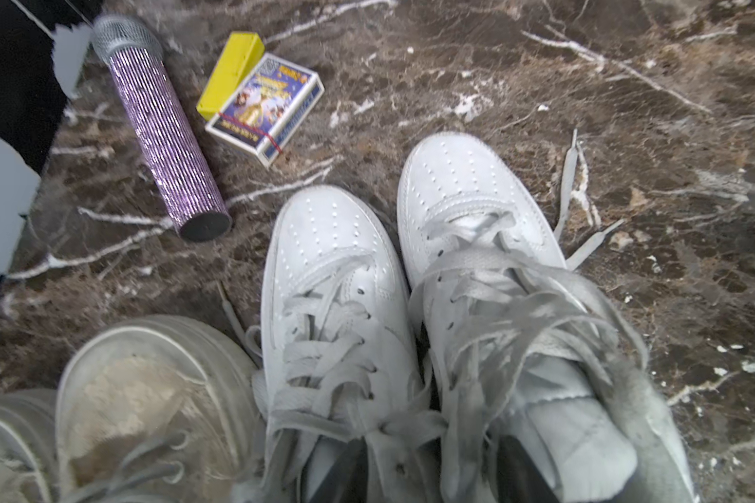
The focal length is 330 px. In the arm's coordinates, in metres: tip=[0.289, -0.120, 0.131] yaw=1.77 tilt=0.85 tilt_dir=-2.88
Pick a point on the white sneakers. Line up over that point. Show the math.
White sneakers: pixel (423, 286)
Going straight down, the gripper lands at: (439, 427)
Error right in the image ≈ -0.004 m
Error up in the image ≈ 0.060 m
Image right, in the arm's axes = (cos(yaw), sin(yaw)) = (cos(1.77), sin(1.77)) = (-0.198, 0.980)
Image up, in the arm's axes = (-sin(yaw), cos(yaw)) = (-0.980, -0.198)
Move = error right · image right + error up · image up = -0.004 · (-0.198, 0.980) + 0.060 · (-0.980, -0.198) = (-0.058, -0.016) m
New position = tip + move = (0.289, -0.120) + (-0.058, -0.016) = (0.231, -0.136) m
Distance to move = √((-0.058)² + (-0.016)²) = 0.060 m
Already lined up (within 0.02 m)? 0.060 ≥ 0.02, so no
